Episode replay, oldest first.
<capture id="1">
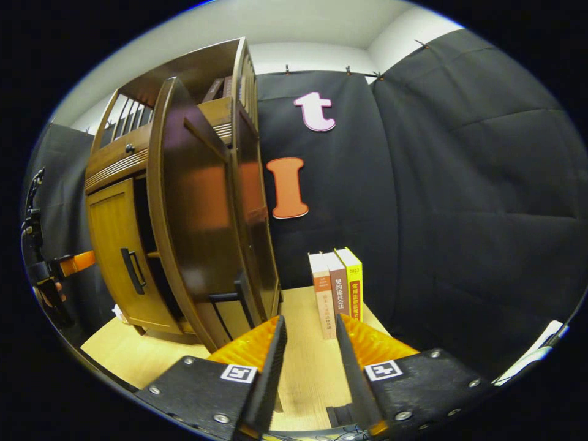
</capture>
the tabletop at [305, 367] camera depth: 40.5 centimeters
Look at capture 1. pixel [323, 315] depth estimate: 51.5 centimeters
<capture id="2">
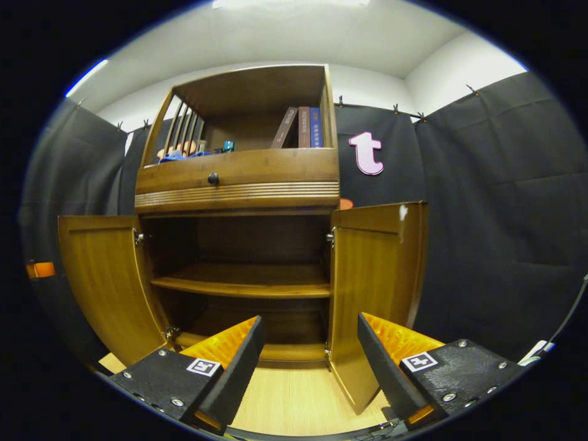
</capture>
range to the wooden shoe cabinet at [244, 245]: 86.2 centimeters
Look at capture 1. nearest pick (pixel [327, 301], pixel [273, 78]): pixel [327, 301]
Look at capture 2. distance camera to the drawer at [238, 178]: 45.3 centimeters
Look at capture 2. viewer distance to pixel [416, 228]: 15.9 centimeters
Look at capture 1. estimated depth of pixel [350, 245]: 100.8 centimeters
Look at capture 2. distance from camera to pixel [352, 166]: 102.8 centimeters
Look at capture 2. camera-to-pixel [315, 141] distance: 67.9 centimeters
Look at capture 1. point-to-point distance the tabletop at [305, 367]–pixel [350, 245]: 73.3 centimeters
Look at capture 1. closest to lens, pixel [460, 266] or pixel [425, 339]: pixel [460, 266]
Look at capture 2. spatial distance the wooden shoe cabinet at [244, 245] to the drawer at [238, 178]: 48.3 centimeters
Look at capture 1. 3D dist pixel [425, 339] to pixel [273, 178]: 133.4 centimeters
